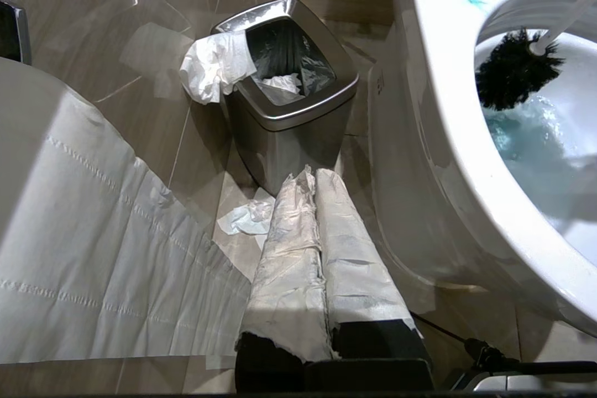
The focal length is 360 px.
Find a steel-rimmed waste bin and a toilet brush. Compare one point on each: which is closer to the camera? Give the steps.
Steel-rimmed waste bin: at (287, 130), depth ≈ 54.6 cm
Toilet brush: at (520, 65), depth ≈ 47.6 cm
Compare the depths: 47.6 < 54.6
Closer: toilet brush
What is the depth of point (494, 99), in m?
0.517
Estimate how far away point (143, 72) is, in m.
0.400
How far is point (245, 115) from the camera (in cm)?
55.9
